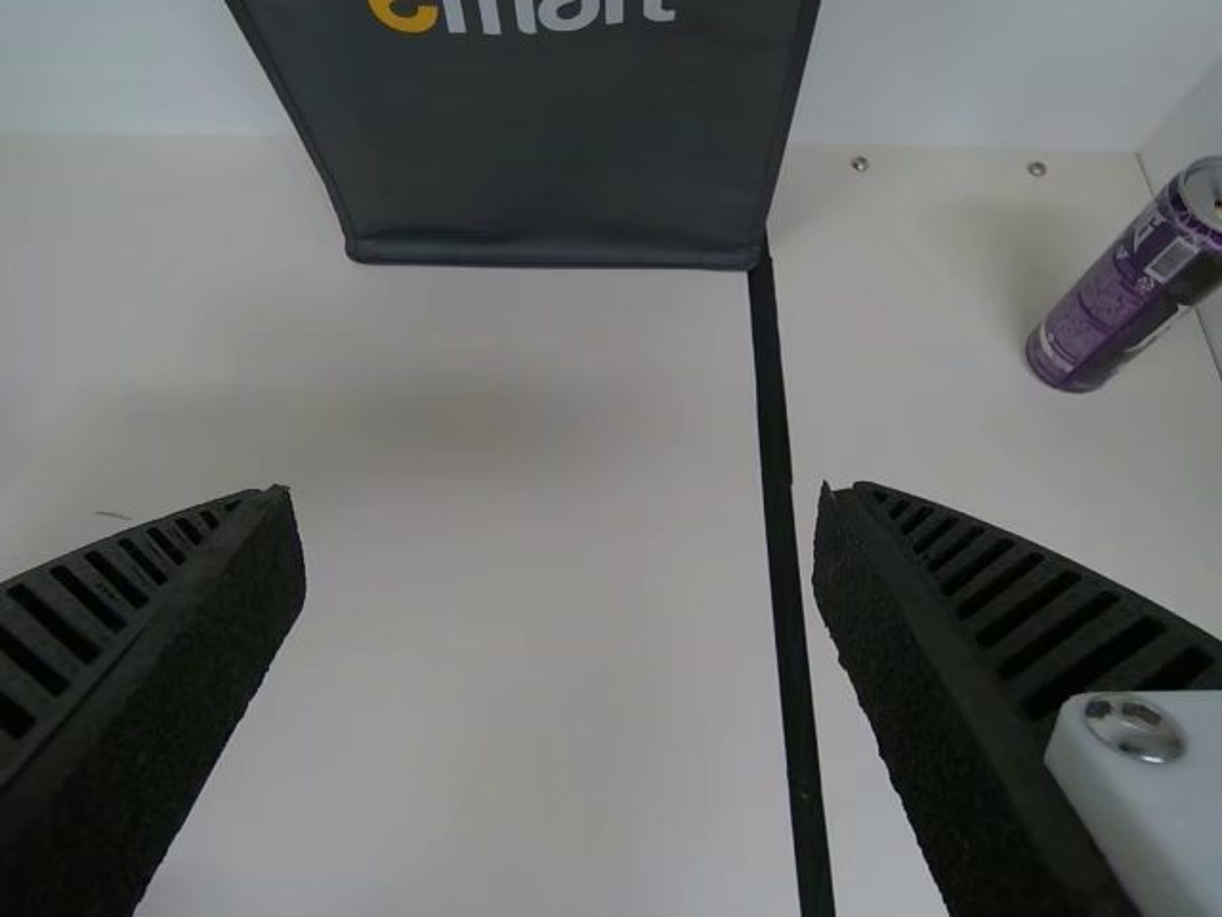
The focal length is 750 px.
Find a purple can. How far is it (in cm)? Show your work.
Position in the image: (1127, 283)
Edge pixels: (1109, 248), (1180, 312)
Size in pixels = √((1180 - 1109)² + (312 - 248)²) = 96 px
Actual size ≈ 5.1 cm
Depth = focal length × actual size / size in pixels = 750 × 5.1 / 96 = 39.8 cm
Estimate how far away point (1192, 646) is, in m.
0.072
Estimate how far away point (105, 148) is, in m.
0.588
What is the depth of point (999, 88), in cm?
55.4
